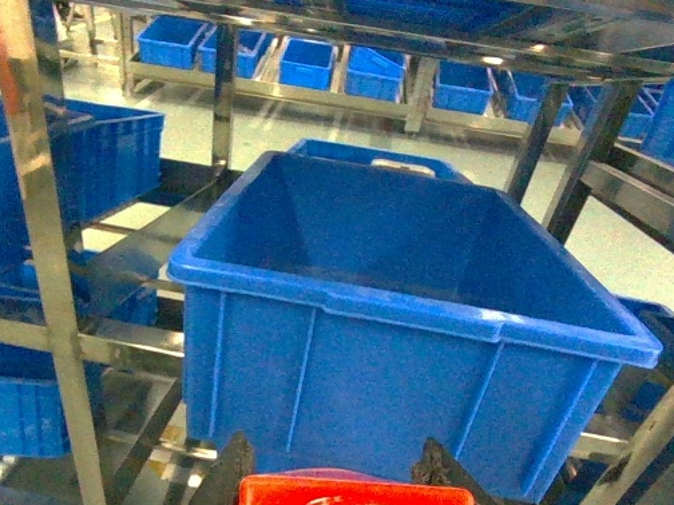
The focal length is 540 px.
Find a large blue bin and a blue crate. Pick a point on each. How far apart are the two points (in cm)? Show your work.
Large blue bin: pixel (6, 385), depth ≈ 88.4 cm
Blue crate: pixel (369, 318), depth ≈ 37.2 cm
Offset in the image plane ≈ 53.3 cm
Depth offset = 88.4 - 37.2 = 51.2 cm
Distance = √(offset in the image plane² + depth offset²) = √(53.3² + 51.2²) = 73.9 cm
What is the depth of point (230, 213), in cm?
50.9
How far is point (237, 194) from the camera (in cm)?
55.8
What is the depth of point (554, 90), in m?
1.042
